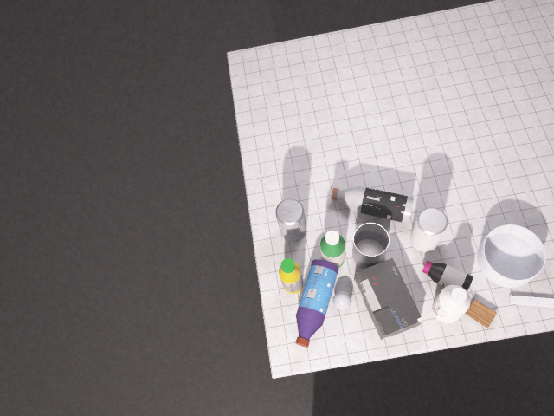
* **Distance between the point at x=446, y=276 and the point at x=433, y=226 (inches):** 5
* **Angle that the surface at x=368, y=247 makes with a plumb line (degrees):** 90
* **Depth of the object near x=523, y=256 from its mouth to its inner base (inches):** 2
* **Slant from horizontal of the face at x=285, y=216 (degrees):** 1
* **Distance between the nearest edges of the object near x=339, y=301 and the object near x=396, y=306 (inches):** 1
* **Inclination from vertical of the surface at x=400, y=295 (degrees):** 90
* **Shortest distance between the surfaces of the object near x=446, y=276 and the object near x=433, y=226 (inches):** 1
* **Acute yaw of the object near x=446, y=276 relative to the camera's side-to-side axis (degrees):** 29
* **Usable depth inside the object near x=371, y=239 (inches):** 4
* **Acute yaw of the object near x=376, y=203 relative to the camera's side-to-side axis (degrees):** 16
